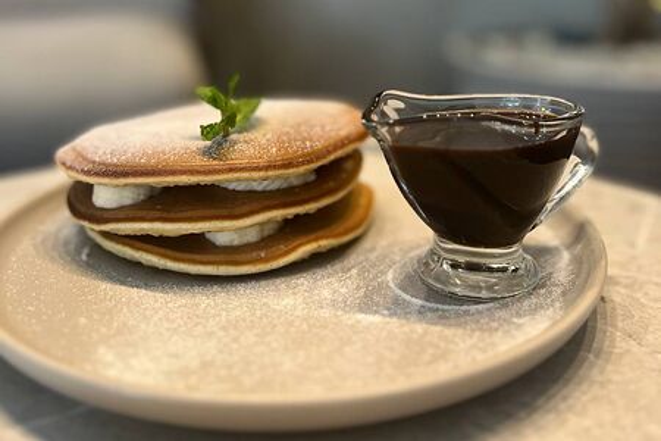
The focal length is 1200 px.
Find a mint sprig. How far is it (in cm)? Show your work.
Pixel: (226, 109)
Endpoints: (210, 140), (238, 75)
Size in the image = √((238 − 210)² + (140 − 75)²) = 71 px
Actual size ≈ 2.9 cm
Distance from the camera = focal length × actual size ÷ size in the image = 1200 × 2.9 ÷ 71 = 49.0 cm
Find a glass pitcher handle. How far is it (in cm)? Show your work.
Pixel: (575, 174)
Endpoints: (533, 228), (595, 135)
Size in the image = √((595 − 533)² + (228 − 135)²) = 112 px
Actual size ≈ 4.4 cm
Distance from the camera = focal length × actual size ÷ size in the image = 1200 × 4.4 ÷ 112 = 47.1 cm
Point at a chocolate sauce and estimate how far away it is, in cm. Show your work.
Pixel: (479, 172)
Endpoints: (394, 174), (563, 169)
Size in the image = √((563 − 394)² + (174 − 169)²) = 169 px
Actual size ≈ 6.1 cm
Distance from the camera = focal length × actual size ÷ size in the image = 1200 × 6.1 ÷ 169 = 43.3 cm
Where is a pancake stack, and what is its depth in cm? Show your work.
Pixel: (221, 185)
Endpoints: (68, 194), (365, 185)
Size in the image = √((365 − 68)² + (194 − 185)²) = 297 px
Actual size ≈ 11.7 cm
Distance from the camera = focal length × actual size ÷ size in the image = 1200 × 11.7 ÷ 297 = 47.3 cm
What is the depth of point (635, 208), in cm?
54.8
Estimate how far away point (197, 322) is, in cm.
42.1
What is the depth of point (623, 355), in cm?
41.0
